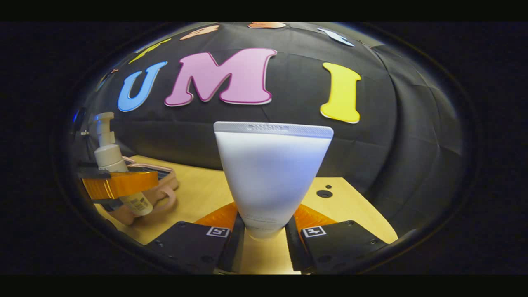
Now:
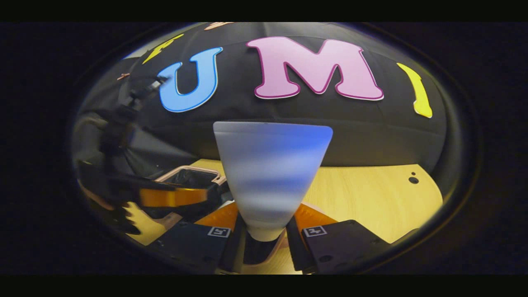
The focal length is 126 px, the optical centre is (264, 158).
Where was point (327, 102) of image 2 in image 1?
[211, 108]
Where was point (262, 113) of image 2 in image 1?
[167, 118]
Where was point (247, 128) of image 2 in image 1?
moved
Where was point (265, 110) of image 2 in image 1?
[169, 115]
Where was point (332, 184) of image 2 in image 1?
[211, 185]
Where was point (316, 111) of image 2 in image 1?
[201, 115]
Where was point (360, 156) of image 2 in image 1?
hidden
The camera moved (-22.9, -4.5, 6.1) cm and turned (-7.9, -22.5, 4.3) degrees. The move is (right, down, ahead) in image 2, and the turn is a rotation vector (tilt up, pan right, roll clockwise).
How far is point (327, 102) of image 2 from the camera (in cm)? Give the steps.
In image 1: (211, 108)
Lens distortion: too large to triangulate
Depth by eye ≈ 29.2 cm
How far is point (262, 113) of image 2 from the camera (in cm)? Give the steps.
In image 1: (167, 118)
Lens distortion: too large to triangulate
Depth by eye ≈ 36.8 cm
